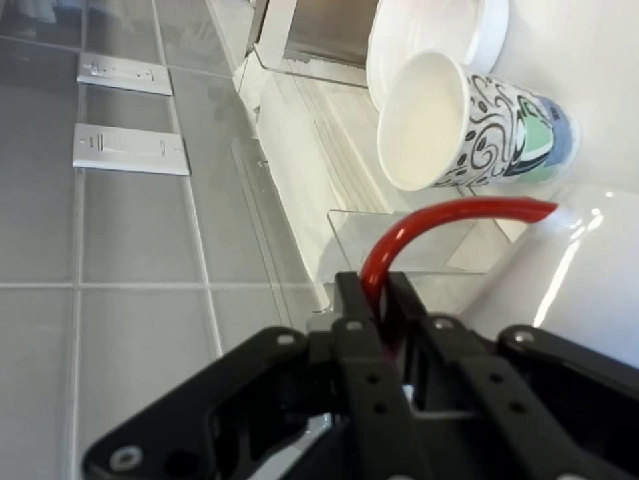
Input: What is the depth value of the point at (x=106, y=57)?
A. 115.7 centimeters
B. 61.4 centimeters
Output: B.
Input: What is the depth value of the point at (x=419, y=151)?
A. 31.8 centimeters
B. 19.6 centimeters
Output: A.
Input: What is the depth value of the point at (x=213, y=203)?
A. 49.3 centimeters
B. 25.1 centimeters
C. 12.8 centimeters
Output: A.
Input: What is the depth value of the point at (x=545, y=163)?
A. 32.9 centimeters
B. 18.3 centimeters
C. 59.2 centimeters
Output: A.
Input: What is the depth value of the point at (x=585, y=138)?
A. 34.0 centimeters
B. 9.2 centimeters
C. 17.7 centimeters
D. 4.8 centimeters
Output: A.
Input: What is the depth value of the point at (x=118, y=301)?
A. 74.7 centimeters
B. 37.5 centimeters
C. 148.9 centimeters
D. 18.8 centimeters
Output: B.
